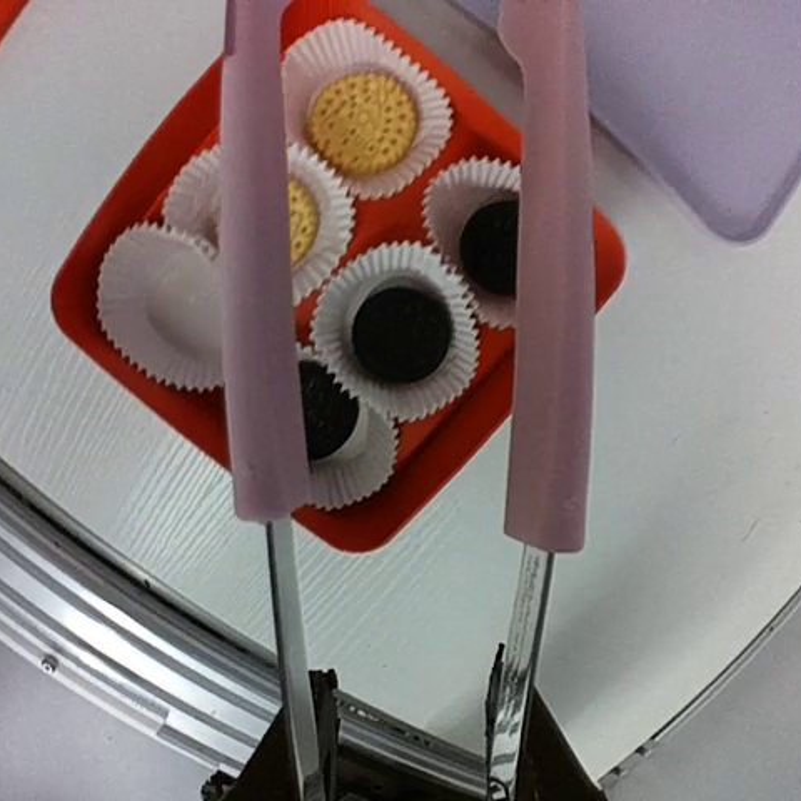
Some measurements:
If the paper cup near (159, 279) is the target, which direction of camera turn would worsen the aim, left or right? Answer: right
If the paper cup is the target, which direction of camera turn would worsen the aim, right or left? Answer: right
